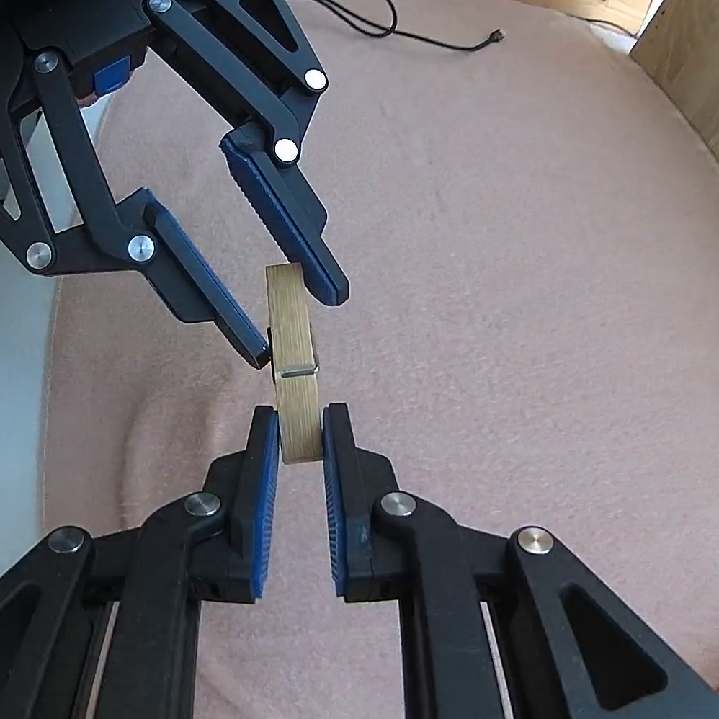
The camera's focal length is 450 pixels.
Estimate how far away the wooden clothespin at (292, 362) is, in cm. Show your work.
Physical span: about 1.3 cm
Edges: (271, 365), (318, 360)
Span in the image = sqrt((318 - 271)^2 + (365 - 360)^2) = 47 px
Depth = focal length * physical span / span in the image = 450 * 1.3 / 47 = 12.4 cm
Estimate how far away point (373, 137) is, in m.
0.250
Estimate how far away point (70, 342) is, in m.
0.181
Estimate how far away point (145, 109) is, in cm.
26.5
